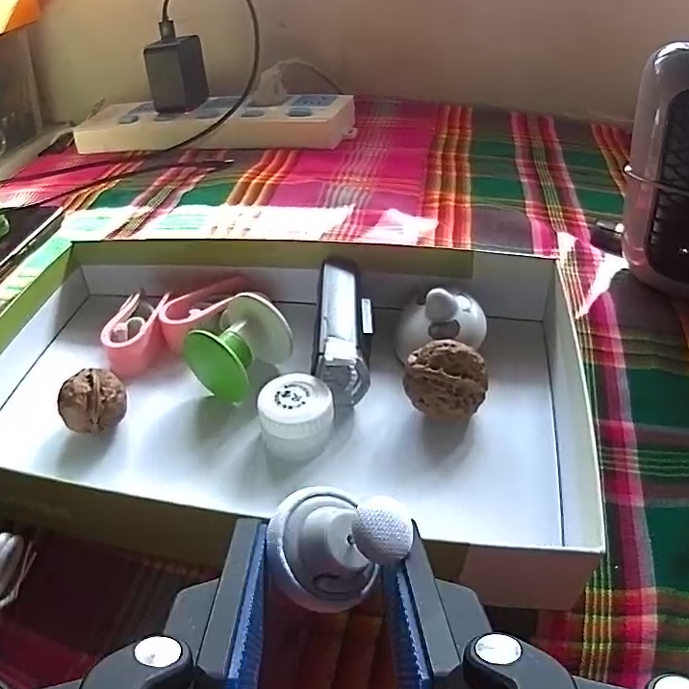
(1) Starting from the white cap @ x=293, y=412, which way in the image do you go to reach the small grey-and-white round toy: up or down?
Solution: down
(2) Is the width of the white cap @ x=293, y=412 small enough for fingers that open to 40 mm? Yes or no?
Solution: yes
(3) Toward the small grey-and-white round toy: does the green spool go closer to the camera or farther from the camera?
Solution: closer
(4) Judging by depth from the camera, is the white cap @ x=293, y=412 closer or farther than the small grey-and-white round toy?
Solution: farther
